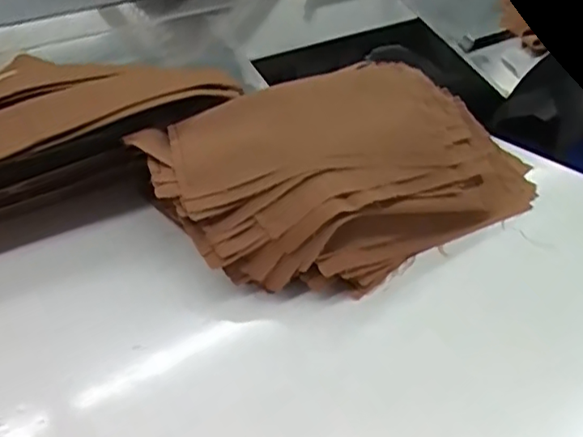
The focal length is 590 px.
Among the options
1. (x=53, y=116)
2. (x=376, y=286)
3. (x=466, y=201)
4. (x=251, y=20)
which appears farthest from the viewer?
(x=251, y=20)

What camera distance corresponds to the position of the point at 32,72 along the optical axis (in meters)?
0.509

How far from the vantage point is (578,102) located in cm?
116.1

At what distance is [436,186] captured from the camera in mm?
447

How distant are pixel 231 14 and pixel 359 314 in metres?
0.716

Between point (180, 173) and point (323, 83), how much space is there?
0.134 m

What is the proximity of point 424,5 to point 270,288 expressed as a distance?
1.576 m

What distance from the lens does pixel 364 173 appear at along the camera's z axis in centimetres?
43.0

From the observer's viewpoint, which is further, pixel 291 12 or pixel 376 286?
pixel 291 12

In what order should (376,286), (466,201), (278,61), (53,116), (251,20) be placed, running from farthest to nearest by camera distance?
1. (251,20)
2. (278,61)
3. (53,116)
4. (466,201)
5. (376,286)

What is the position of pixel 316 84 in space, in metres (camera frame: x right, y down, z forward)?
(0.020, -0.106, 0.468)

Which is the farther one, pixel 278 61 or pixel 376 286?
pixel 278 61

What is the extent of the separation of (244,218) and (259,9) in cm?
71.3

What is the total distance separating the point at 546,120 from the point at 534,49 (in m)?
0.272

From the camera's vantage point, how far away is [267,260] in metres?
0.406

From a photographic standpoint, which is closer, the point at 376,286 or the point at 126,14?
the point at 376,286

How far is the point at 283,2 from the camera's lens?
1.053m

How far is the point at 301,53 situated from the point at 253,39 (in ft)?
0.454

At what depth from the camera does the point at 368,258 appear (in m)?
0.419

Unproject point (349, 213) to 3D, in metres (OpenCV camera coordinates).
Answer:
(0.040, -0.004, 0.404)

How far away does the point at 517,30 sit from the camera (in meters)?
1.021

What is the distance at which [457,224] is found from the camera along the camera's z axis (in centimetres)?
45.3

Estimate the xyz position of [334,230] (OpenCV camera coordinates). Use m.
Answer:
(0.029, 0.008, 0.400)
